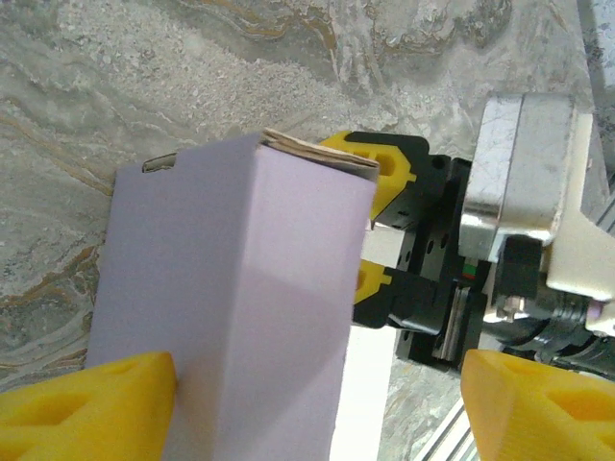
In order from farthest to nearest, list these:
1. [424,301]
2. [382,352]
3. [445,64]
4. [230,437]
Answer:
[445,64], [382,352], [424,301], [230,437]

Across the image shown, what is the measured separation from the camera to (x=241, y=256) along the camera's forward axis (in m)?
0.084

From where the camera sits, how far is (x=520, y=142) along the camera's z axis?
98mm

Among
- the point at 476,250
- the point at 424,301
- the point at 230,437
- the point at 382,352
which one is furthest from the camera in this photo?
the point at 382,352

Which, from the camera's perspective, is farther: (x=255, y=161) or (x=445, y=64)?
(x=445, y=64)

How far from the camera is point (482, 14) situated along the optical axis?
1.171 ft

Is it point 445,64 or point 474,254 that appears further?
point 445,64

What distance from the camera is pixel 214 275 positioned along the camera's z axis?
0.298 ft

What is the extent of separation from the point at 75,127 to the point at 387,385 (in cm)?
28.3

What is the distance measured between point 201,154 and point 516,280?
0.092 meters

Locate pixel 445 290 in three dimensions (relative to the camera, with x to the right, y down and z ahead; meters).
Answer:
(0.053, 0.024, 0.149)

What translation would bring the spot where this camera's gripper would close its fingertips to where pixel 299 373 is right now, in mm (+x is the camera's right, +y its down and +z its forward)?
(-5, 0, 1)

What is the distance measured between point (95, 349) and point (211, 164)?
12.9 centimetres

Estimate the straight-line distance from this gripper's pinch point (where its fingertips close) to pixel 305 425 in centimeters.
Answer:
1.5

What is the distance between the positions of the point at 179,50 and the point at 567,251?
0.685 feet

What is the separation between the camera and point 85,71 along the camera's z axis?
0.185 meters

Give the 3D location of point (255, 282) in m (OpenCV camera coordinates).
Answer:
(-0.013, 0.012, 0.086)

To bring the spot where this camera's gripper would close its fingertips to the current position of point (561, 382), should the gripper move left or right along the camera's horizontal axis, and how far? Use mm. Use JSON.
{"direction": "right", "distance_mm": 46}

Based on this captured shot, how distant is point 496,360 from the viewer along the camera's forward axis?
0.081 meters

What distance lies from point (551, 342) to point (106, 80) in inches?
9.73

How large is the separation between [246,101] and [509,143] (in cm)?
17.2

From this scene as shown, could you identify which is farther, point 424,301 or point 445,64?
point 445,64

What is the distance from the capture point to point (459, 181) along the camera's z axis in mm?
161

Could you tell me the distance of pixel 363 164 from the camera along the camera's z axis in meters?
0.103

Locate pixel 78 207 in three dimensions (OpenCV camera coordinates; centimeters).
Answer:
(-11.7, -1.2, 18.7)

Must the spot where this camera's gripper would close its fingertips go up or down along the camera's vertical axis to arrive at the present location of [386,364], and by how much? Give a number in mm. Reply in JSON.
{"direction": "down", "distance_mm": 73}

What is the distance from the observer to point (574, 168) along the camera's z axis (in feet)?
0.318
